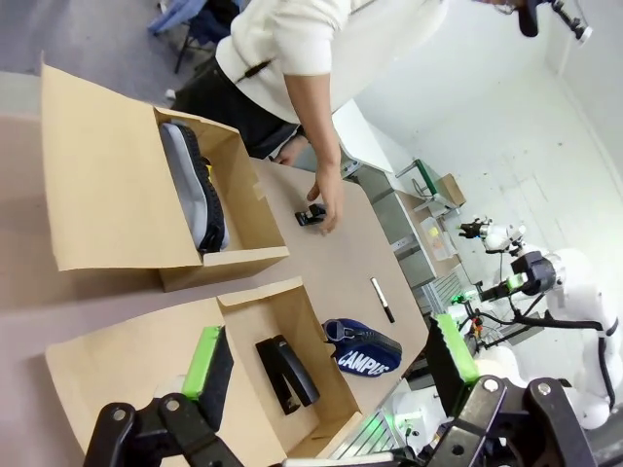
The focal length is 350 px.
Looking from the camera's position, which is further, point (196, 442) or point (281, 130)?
point (281, 130)

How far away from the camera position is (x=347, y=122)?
1.58m

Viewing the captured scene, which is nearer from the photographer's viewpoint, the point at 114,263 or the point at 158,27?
the point at 114,263

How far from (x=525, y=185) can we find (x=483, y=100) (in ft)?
3.16

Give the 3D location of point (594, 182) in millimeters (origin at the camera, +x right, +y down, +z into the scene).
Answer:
(2667, -530, 2541)

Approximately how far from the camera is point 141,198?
34.5cm

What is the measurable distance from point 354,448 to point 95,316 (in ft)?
2.32

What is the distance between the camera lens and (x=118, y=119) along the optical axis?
351 mm

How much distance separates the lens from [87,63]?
4.711ft

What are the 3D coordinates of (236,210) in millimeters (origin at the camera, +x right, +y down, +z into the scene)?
(-130, -48, 598)

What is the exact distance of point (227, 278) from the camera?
51.6cm

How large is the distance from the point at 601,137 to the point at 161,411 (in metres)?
3.86

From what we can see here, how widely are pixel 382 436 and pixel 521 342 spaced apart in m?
2.72

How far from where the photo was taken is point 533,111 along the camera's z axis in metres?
2.85

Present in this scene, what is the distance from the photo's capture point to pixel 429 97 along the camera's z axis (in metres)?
2.83

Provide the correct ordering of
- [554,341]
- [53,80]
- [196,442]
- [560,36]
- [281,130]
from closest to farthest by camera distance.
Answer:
[196,442] < [53,80] < [281,130] < [560,36] < [554,341]

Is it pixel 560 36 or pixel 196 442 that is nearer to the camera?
pixel 196 442

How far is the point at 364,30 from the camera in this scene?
2.120ft

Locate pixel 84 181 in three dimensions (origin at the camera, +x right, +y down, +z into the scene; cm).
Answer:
(-20.7, -5.2, 27.3)

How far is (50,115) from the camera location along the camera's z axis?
24.8 centimetres

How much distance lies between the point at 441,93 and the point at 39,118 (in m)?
3.11

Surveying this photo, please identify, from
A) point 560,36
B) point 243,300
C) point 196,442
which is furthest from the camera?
point 560,36

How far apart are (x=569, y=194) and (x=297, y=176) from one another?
10.066ft
